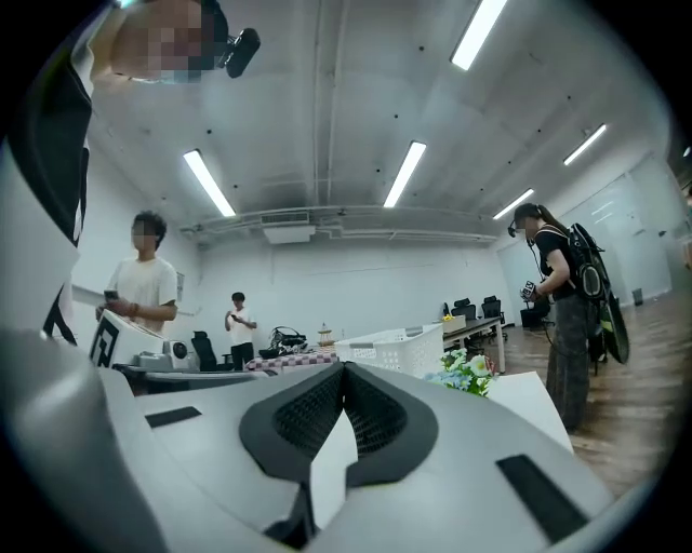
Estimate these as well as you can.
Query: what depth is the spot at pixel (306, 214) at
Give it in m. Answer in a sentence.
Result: The camera depth at the spot at pixel (306, 214) is 2.72 m.
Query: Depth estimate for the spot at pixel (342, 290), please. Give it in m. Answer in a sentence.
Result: The spot at pixel (342, 290) lies at roughly 3.35 m from the camera.
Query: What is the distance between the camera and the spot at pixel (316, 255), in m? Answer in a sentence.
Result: Along the camera's viewing axis, the spot at pixel (316, 255) is 3.46 m out.
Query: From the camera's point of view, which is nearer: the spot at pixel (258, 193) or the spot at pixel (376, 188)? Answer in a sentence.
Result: Comparing the spot at pixel (258, 193) with the spot at pixel (376, 188), the nearer to the camera is the spot at pixel (258, 193).
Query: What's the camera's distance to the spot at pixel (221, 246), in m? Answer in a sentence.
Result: From the lens, the spot at pixel (221, 246) is about 3.17 m away.
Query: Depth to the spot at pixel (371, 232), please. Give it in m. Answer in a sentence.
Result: From where the picture was taken, the spot at pixel (371, 232) is about 3.17 m away.
